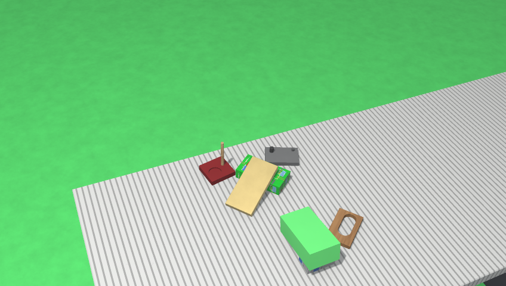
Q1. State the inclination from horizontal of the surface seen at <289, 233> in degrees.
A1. 89°

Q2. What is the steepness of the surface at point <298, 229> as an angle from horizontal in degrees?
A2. 12°

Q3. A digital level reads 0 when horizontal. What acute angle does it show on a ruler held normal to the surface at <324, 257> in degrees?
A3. 12°

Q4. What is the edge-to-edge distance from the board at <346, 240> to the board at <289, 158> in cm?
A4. 15 cm

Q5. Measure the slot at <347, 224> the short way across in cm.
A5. 3 cm

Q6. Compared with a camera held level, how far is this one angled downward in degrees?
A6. 43°

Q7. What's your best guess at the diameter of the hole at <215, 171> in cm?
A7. 3 cm

